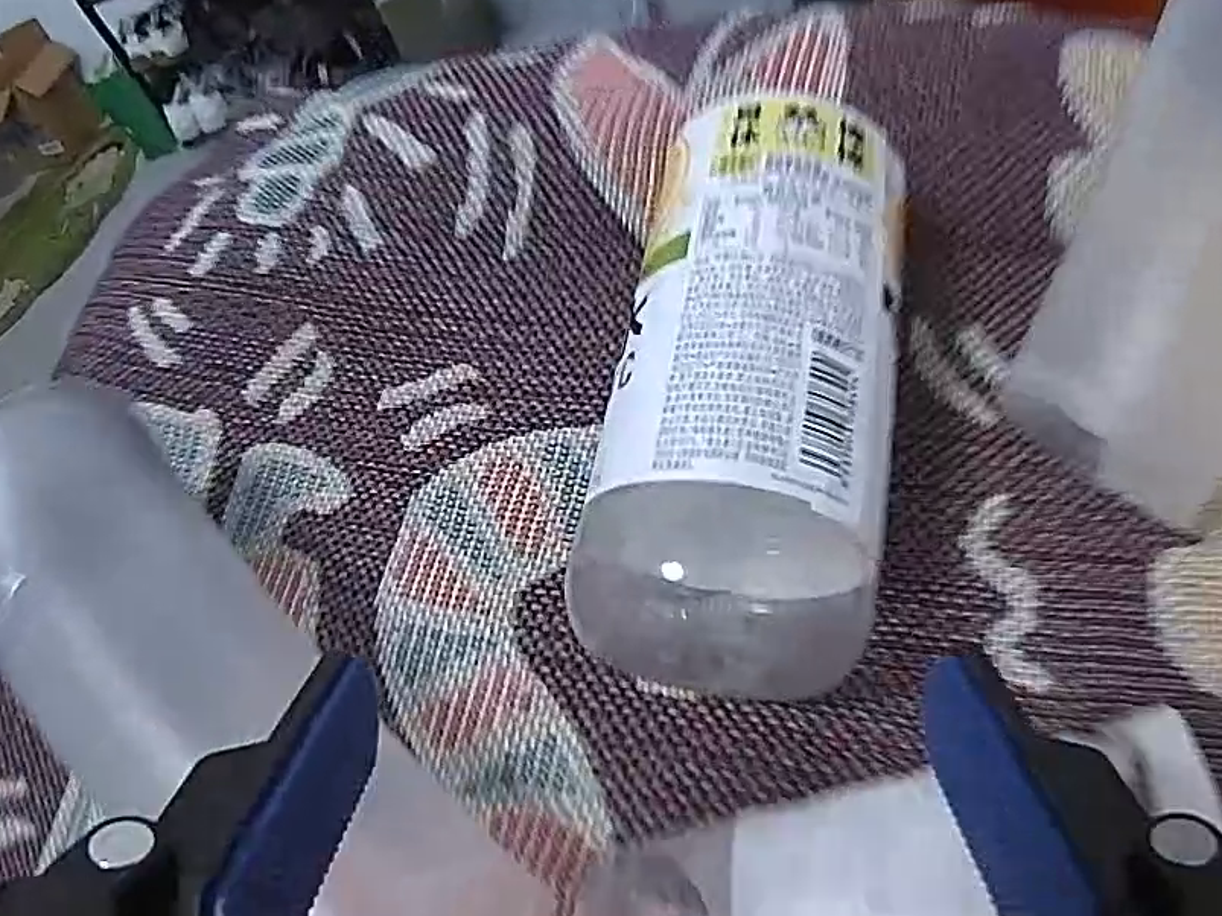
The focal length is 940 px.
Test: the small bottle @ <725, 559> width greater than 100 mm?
no
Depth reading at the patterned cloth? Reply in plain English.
I'd estimate 296 mm.
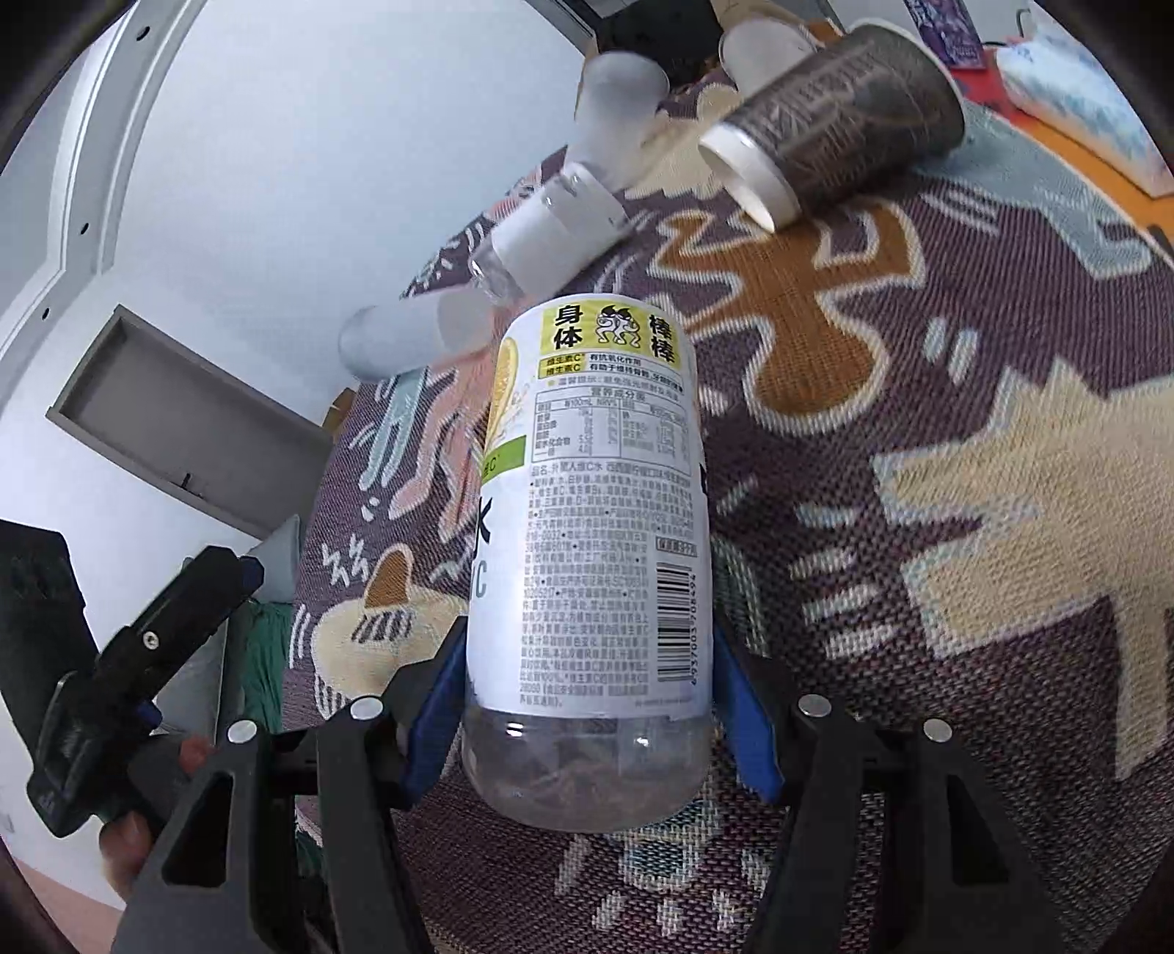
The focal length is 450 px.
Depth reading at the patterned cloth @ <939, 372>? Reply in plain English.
I'd estimate 113 mm.
